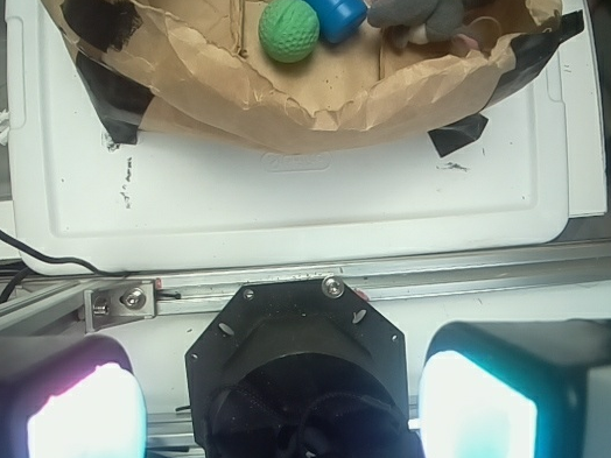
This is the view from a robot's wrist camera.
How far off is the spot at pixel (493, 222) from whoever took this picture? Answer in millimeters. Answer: 280mm
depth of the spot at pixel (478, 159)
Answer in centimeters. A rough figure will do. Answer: 28cm
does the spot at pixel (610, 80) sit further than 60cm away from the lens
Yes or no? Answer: no
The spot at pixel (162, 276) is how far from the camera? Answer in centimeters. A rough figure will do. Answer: 25cm
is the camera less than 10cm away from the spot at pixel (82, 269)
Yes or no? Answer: no
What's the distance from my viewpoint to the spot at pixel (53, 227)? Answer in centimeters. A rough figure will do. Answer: 24cm
